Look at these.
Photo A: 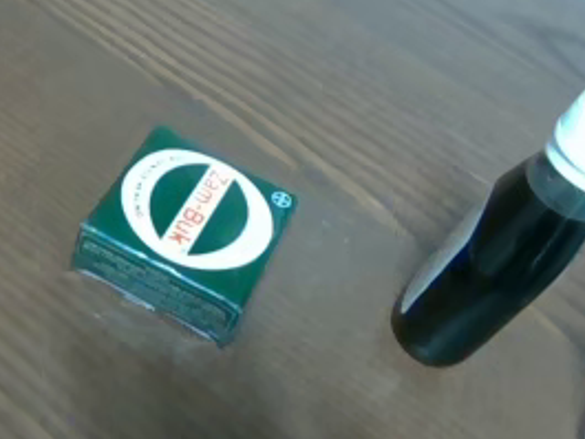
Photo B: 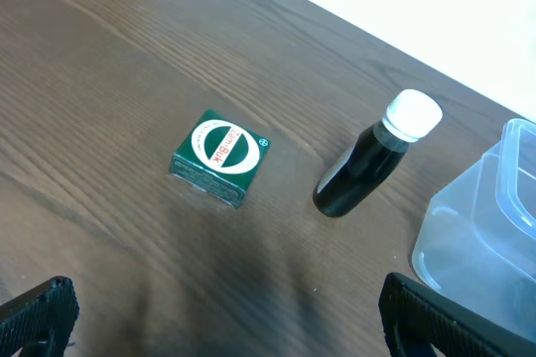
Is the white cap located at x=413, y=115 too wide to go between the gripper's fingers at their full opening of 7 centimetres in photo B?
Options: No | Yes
No
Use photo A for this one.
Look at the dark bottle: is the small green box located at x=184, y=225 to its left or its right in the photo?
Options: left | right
left
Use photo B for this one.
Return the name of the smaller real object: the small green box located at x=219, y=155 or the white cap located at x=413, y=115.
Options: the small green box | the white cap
the white cap
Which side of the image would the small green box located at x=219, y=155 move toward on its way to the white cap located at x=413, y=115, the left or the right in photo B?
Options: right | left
right
